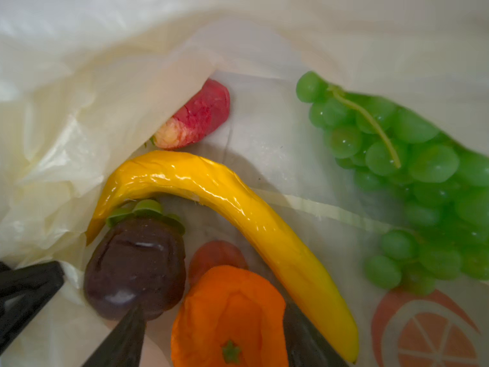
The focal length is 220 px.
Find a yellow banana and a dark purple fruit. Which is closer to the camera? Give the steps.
Yellow banana: at (228, 200), depth: about 13.1 cm
Dark purple fruit: at (134, 267), depth: about 10.7 cm
Compare the depths: 10.7 < 13.1
Closer to the camera: dark purple fruit
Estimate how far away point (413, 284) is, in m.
0.13
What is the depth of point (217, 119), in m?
0.16
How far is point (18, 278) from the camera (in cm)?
9.5
